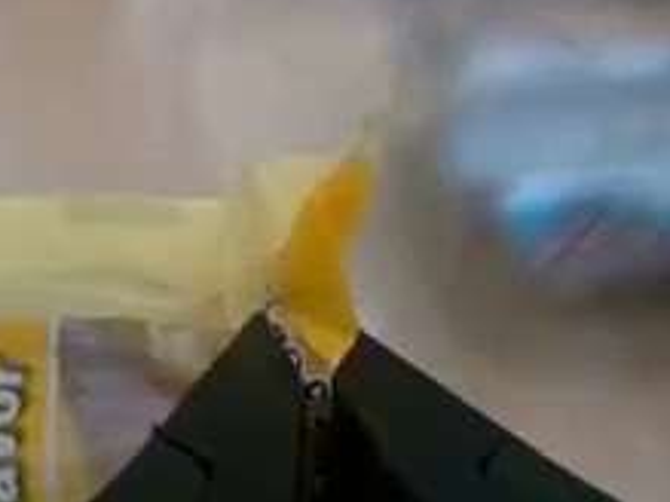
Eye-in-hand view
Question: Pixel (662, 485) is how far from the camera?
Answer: 10.7 in

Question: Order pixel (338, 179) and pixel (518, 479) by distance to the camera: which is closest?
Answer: pixel (518, 479)

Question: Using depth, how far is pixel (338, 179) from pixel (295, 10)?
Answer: 12.7 in

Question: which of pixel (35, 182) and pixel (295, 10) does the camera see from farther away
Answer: pixel (295, 10)

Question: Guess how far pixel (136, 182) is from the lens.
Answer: 12.9 in

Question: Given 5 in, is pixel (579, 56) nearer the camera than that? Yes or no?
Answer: no

